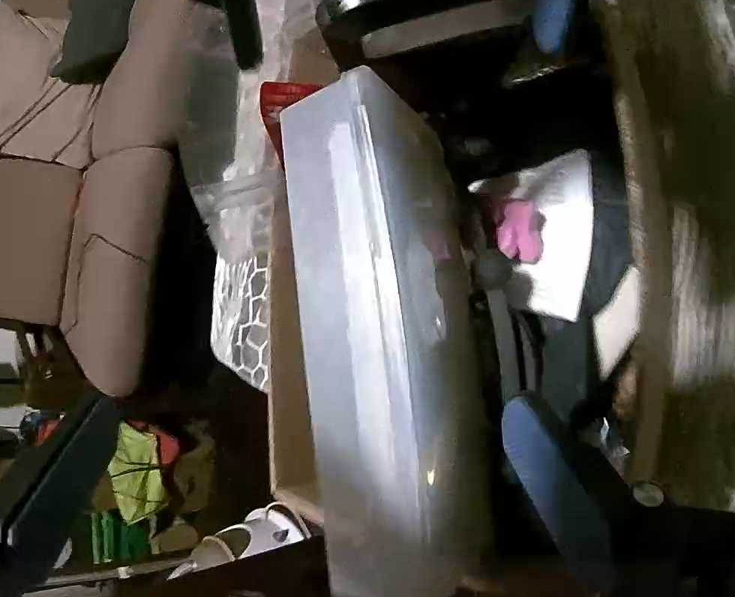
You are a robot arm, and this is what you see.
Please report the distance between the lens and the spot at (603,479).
Around 0.080 meters.
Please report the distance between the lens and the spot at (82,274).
Around 1.025 meters.
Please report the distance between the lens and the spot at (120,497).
Around 1.126 meters.
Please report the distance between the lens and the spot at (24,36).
Around 1.046 meters.
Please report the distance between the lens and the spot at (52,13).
Around 1.111 meters.
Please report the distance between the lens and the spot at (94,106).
Around 1.191 meters.
